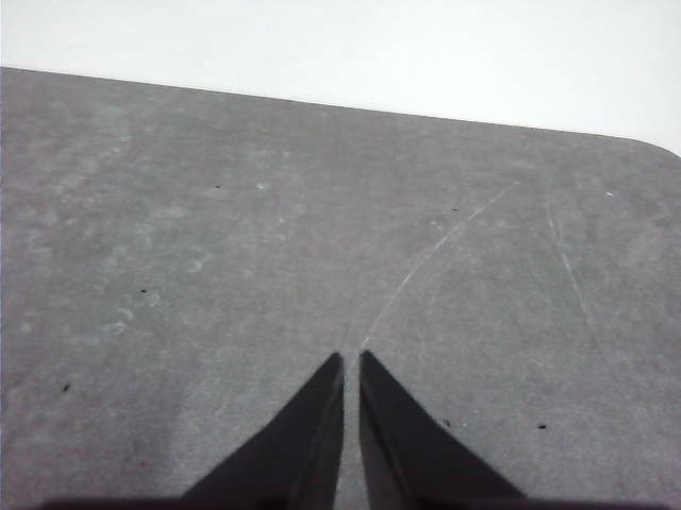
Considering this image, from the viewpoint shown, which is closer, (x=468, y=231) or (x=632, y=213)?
(x=468, y=231)

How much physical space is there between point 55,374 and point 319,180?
0.959ft

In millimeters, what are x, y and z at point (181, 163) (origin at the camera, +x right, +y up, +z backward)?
(-163, 88, -468)

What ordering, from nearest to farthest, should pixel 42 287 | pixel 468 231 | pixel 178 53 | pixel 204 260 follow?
pixel 42 287, pixel 204 260, pixel 468 231, pixel 178 53

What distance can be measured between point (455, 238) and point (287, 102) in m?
0.367

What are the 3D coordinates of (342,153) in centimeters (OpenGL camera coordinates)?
(-0.8, 11.3, -54.1)

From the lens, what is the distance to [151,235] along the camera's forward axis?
0.362m

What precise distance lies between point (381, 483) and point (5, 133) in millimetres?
540

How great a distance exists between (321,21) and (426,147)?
20.2 cm

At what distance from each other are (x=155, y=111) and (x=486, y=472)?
60.0cm

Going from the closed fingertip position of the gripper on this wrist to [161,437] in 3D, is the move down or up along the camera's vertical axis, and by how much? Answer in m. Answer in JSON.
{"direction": "down", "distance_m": 0.057}

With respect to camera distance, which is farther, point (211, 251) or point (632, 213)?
point (632, 213)

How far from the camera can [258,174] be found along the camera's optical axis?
46.9 cm

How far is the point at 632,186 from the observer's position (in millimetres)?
562

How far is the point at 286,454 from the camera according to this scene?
0.251 ft

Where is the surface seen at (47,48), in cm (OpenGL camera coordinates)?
(-39.0, 26.6, -62.1)

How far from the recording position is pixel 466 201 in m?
0.478

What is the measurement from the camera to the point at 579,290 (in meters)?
0.372

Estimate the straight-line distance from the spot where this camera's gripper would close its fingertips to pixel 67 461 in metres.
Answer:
0.165

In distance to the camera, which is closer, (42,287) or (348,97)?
(42,287)

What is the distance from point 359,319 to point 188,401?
11.5cm

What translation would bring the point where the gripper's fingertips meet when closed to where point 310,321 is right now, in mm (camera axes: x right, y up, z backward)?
(-26, -14, -183)

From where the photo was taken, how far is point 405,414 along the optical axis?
8.8cm

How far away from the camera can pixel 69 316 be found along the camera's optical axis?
28.3 cm

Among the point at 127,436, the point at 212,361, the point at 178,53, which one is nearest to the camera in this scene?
the point at 127,436

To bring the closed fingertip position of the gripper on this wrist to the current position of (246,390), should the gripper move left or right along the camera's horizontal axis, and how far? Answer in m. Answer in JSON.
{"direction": "left", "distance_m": 0.056}

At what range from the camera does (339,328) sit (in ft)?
0.997
